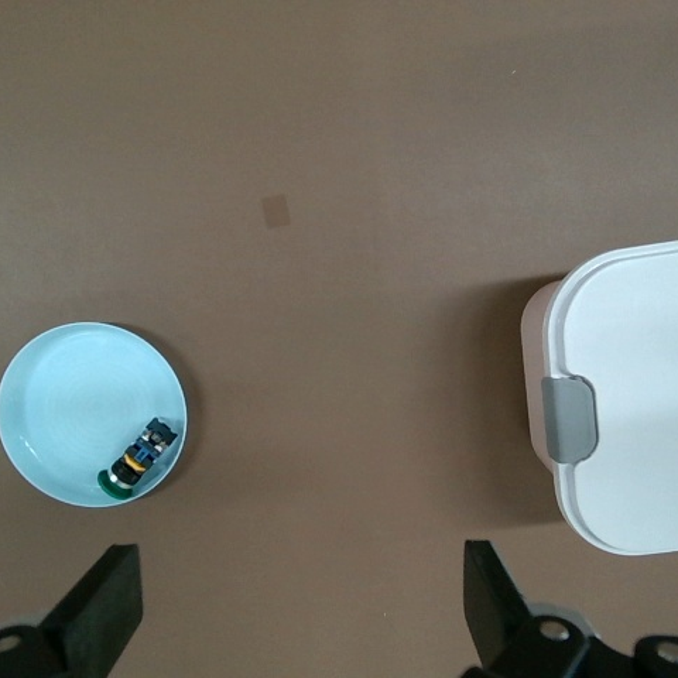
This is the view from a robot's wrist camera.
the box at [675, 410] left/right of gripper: right
